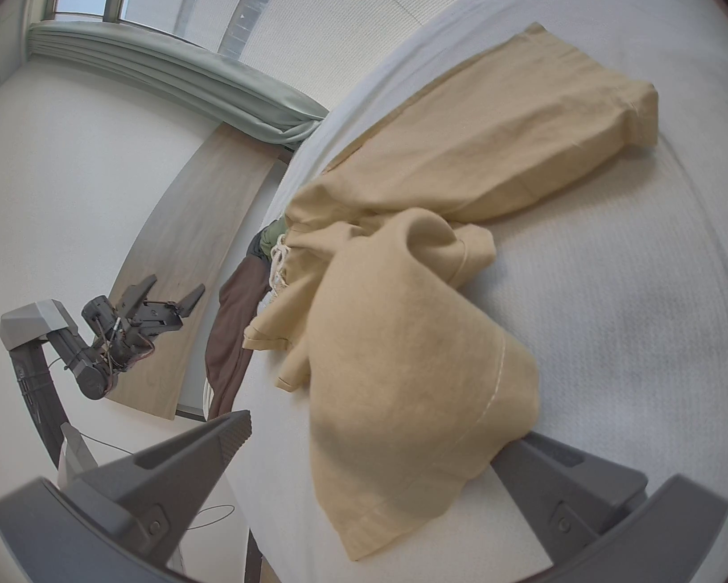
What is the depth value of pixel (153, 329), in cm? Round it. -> 26cm
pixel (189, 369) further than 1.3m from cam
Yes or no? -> No
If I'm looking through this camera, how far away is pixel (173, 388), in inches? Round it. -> 26in
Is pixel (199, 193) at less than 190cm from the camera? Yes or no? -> Yes
